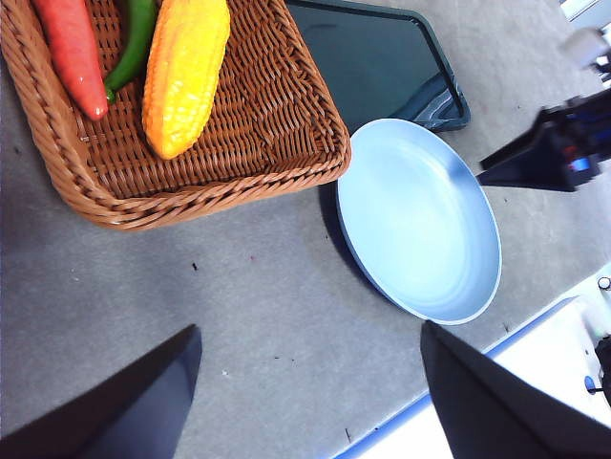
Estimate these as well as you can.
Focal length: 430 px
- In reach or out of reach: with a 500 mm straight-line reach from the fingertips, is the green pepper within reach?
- Yep
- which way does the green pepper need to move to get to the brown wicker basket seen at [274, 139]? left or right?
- Right
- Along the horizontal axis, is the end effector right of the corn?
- Yep
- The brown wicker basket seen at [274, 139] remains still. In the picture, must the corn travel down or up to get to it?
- Down
